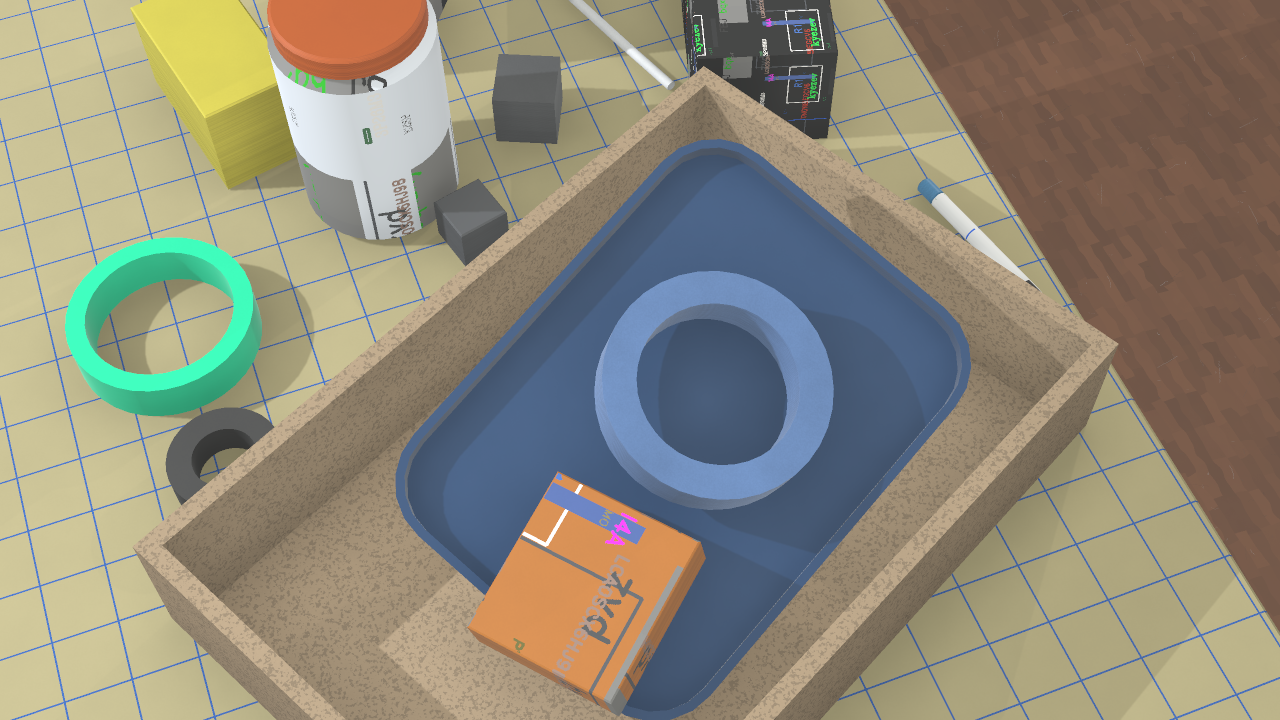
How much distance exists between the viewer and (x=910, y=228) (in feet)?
2.852

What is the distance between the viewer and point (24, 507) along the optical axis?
2.851ft

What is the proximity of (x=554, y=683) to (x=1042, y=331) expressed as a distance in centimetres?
28.7

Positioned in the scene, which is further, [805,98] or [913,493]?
[805,98]

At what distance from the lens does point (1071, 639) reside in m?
0.827

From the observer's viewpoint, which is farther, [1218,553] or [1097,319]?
[1097,319]

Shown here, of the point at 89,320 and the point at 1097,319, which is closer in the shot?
the point at 89,320

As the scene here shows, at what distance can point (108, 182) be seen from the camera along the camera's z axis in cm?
98.0

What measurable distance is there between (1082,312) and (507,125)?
85.1cm

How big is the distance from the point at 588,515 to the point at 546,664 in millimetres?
69

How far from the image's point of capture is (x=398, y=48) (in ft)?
2.773

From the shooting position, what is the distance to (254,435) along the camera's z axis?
868 mm

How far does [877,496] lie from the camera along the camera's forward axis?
0.811 m

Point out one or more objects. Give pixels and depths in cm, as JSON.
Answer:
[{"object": "tray", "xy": [694, 403], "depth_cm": 83.0}]

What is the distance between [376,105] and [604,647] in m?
0.292

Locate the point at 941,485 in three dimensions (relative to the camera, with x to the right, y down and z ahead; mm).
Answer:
(149, 62, 868)

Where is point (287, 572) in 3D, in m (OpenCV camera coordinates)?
(-0.169, 0.102, 0.845)

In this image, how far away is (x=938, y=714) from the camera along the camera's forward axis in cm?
80.7
